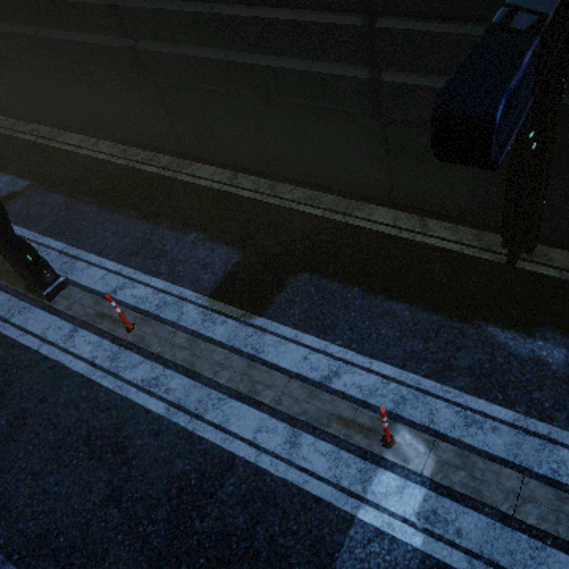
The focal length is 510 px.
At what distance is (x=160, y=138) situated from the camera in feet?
45.4

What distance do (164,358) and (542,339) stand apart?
6.44 m

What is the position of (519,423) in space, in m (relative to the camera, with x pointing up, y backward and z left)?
(-2.00, -7.03, -3.39)

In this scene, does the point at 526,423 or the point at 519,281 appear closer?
the point at 526,423

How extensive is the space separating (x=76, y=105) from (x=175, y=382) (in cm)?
979

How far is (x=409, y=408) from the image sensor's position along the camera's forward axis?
764 cm

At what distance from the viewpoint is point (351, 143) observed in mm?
10108

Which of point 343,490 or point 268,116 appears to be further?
point 268,116

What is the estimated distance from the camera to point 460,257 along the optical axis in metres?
9.28

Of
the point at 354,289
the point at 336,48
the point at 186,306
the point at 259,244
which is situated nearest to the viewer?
the point at 336,48

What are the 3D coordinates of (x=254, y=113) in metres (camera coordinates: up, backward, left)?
(3.78, -11.09, 0.60)

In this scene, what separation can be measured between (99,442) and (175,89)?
777 centimetres

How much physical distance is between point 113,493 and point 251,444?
2023 millimetres

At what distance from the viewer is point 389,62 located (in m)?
8.01

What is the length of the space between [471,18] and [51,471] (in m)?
9.19

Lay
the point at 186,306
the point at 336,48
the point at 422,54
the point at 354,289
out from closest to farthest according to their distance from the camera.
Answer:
the point at 422,54
the point at 336,48
the point at 354,289
the point at 186,306

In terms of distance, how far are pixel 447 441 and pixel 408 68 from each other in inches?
230

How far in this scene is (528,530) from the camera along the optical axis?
20.4ft

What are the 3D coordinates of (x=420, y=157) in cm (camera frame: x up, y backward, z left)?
(246, -935, -266)

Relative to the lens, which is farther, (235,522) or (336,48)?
(336,48)

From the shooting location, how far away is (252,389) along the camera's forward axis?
852 cm

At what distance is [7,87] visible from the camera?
16463 millimetres

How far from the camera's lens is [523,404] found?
23.6 ft
